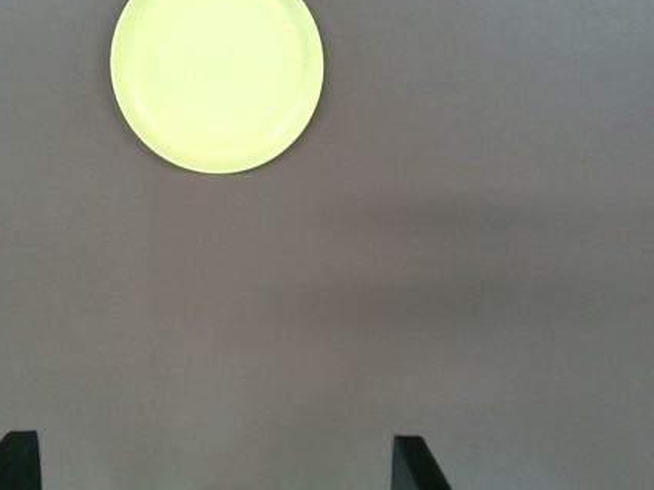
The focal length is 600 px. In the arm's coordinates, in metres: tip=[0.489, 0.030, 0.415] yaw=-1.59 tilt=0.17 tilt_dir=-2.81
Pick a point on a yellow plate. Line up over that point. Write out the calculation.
Yellow plate: at (215, 51)
Going straight down, the gripper lands at: (220, 177)
Offset right in the picture ≈ -0.001 m
Offset up in the picture ≈ 0.113 m
Picture right, in the arm's axes = (cos(yaw), sin(yaw)) = (cos(-1.59), sin(-1.59)) = (-0.019, -1.000)
Picture up, in the arm's axes = (-sin(yaw), cos(yaw)) = (1.000, -0.019)
Move = offset right × picture right + offset up × picture up = -0.001 × (-0.019, -1.000) + 0.113 × (1.000, -0.019) = (0.113, -0.001) m
Target = tip + move = (0.489, 0.030) + (0.113, -0.001) = (0.602, 0.029) m
Length of the move = √(0.113² + (-0.001)²) = 0.113 m
Lined up before moving (within 0.02 m)? 0.113 ≥ 0.02, so no
